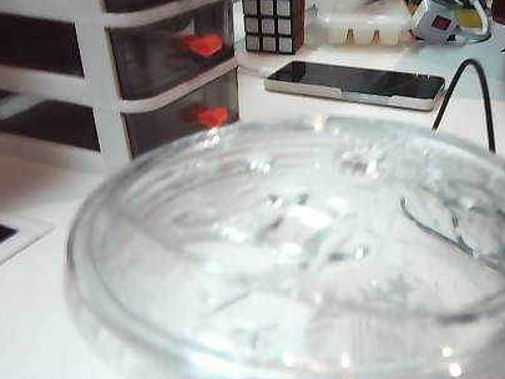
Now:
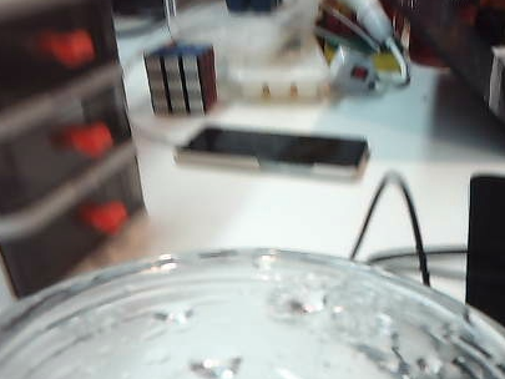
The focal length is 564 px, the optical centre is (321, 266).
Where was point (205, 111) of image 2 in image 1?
[292, 50]
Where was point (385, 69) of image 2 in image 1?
[467, 25]
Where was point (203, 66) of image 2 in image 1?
[295, 9]
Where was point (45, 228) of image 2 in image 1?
[163, 116]
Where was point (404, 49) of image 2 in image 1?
[487, 8]
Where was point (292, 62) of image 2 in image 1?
[377, 11]
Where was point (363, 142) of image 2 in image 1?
[441, 80]
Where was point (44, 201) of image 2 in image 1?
[164, 92]
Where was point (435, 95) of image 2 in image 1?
out of view
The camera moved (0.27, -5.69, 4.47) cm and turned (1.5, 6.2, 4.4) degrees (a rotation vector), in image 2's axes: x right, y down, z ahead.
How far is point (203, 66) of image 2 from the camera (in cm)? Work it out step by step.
Same point in image 1: (295, 9)
Lens distortion: small
Corrected for the turn = (295, 9) rotated by (-1.5, -6.2, -4.4) degrees = (215, 29)
Parallax in y = 29 - 66 = -37 px
Pixels from centre = 29 - 266 = -237 px
Depth = (focal length * move down - pixels from centre * move ahead) / parallax = (564 * (-5.69) - (-237) * 4.47) / (-37) = (-3209.16 - (-1059.39)) / (-37) = -2149.77 / (-37) = 58.1 cm
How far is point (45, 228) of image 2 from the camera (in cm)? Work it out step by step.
Same point in image 1: (163, 116)
Lens distortion: small
Corrected for the turn = (163, 116) rotated by (-1.5, -6.2, -4.4) degrees = (85, 142)
Parallax in y = 142 - 228 = -86 px
Pixels from centre = 142 - 266 = -124 px
Depth = (focal length * move down - pixels from centre * move ahead) / parallax = (564 * (-5.69) - (-124) * 4.47) / (-86) = (-3209.16 - (-554.28)) / (-86) = -2654.88 / (-86) = 30.9 cm
